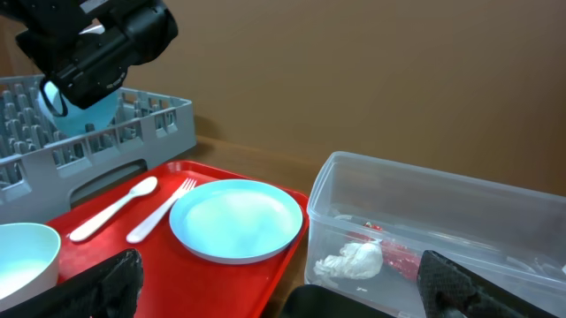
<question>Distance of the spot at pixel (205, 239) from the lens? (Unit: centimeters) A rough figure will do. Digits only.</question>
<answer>37</answer>
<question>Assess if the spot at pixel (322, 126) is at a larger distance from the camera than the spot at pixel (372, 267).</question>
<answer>yes</answer>
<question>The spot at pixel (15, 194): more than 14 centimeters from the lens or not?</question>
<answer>yes</answer>
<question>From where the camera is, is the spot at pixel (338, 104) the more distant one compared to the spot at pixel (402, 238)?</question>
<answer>yes</answer>
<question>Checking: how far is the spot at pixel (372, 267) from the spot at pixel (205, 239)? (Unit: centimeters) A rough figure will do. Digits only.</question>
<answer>21</answer>
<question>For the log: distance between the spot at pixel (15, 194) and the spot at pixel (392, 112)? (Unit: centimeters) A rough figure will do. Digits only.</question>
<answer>58</answer>
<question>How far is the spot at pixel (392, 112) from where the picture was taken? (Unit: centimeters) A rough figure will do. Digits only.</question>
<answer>54</answer>
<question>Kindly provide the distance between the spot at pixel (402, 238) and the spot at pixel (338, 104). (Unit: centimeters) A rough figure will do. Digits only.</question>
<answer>36</answer>
